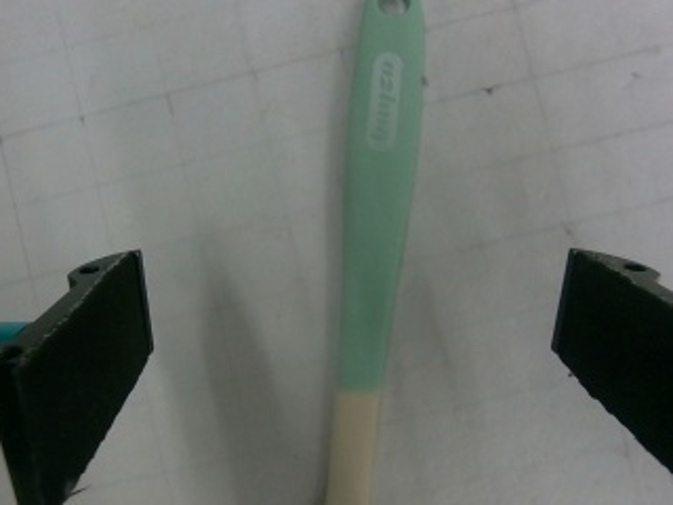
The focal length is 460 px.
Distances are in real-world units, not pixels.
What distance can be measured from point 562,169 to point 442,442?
7.8 cm

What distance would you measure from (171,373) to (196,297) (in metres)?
0.021

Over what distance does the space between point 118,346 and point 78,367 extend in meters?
0.013

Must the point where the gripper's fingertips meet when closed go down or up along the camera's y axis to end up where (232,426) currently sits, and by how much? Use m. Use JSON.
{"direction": "down", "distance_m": 0.040}

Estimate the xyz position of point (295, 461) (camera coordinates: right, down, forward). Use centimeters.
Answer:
(-1.1, 5.5, 12.0)

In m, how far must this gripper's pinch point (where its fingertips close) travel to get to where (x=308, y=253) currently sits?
0.013

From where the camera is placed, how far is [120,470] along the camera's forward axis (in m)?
0.118

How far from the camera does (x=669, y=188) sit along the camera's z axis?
124mm

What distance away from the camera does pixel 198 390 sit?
0.119m

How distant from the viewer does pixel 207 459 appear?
119 millimetres

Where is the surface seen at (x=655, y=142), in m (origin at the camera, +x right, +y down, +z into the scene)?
(0.082, -0.029, 0.124)

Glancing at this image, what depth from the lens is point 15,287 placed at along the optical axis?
11.7 centimetres

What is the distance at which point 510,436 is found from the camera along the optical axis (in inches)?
4.79

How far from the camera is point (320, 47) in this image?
12.1 centimetres

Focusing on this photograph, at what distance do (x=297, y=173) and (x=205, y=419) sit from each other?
0.070 meters

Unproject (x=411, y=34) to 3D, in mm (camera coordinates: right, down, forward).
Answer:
(19, -57, 121)

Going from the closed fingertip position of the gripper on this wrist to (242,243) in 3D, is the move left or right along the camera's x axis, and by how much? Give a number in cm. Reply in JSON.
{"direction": "left", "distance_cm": 2.5}

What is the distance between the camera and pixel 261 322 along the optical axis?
120 millimetres

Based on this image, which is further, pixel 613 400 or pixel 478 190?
pixel 478 190

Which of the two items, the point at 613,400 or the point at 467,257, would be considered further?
the point at 467,257

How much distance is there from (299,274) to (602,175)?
0.271 feet

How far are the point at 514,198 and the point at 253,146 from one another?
7.0 cm

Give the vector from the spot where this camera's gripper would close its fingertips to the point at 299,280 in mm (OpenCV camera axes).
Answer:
(-10, 1, 8)

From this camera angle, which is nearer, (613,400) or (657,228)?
(613,400)

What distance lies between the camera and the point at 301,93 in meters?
0.121
